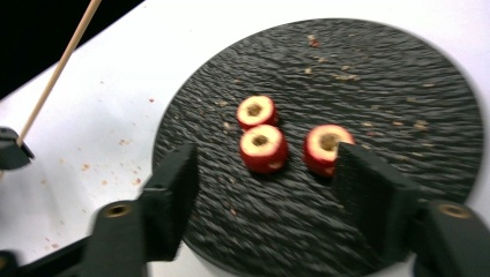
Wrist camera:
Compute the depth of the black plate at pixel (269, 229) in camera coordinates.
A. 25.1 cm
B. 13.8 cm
B
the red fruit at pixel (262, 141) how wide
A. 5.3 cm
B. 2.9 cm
B
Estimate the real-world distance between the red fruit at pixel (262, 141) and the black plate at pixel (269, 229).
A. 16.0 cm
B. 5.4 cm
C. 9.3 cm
B
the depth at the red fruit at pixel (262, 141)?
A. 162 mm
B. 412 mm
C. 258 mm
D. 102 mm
A
